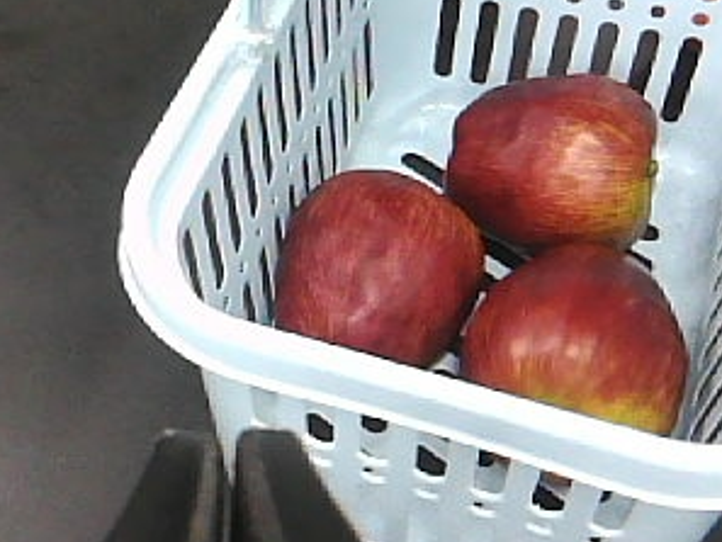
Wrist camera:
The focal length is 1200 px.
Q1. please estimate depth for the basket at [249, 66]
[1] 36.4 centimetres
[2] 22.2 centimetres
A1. 1

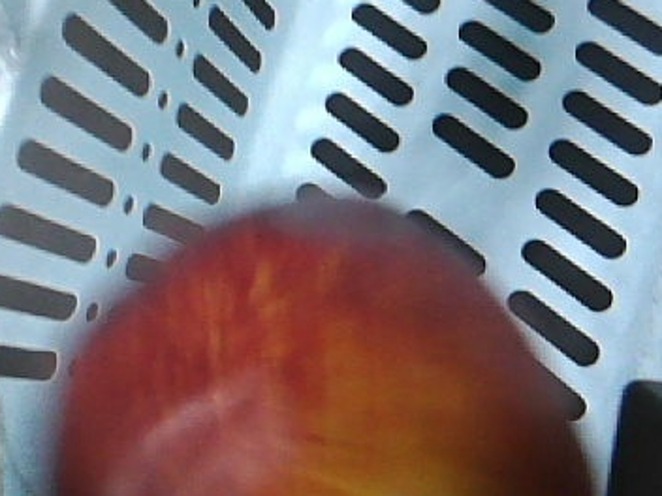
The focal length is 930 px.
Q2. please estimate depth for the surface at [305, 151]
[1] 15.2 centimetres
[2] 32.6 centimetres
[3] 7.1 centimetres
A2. 2

